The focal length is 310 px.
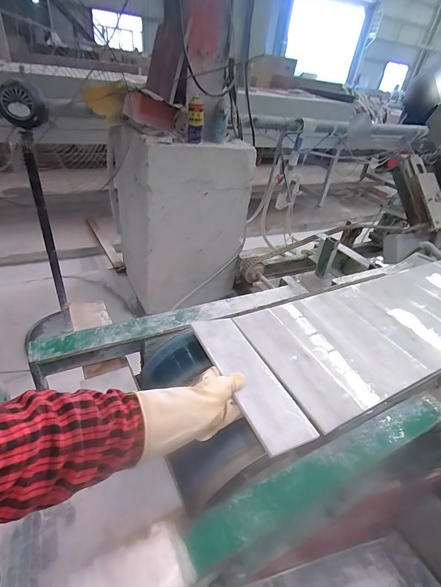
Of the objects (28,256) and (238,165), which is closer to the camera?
(238,165)

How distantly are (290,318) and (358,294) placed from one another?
0.25 metres

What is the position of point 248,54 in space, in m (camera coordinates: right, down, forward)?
(0.124, -1.041, 1.348)

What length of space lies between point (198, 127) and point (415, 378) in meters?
1.22

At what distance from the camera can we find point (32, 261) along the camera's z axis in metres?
2.05

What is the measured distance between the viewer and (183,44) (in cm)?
126.1

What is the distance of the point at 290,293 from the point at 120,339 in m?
0.48

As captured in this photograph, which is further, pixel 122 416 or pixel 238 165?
pixel 238 165

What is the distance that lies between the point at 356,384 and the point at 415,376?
0.456 ft

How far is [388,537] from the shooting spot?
102.8 cm

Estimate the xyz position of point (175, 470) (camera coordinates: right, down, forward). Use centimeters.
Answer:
(-7.1, 27.9, 48.9)

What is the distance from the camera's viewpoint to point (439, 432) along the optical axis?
0.59 metres

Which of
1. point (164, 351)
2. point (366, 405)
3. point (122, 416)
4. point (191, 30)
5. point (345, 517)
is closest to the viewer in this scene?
point (122, 416)

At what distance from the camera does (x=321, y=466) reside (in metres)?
0.49

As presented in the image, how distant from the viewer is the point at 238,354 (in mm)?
615

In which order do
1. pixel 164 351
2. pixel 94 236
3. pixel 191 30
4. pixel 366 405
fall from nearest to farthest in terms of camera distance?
1. pixel 366 405
2. pixel 164 351
3. pixel 191 30
4. pixel 94 236

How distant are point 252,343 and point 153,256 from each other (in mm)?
1042

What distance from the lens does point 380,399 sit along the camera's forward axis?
0.57 meters

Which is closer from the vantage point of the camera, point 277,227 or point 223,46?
point 223,46

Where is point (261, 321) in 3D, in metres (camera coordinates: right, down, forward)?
(0.093, 0.065, 0.710)

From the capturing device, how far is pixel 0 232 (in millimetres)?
2228

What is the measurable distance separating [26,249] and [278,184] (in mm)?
1860

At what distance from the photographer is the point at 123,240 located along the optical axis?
5.639 ft
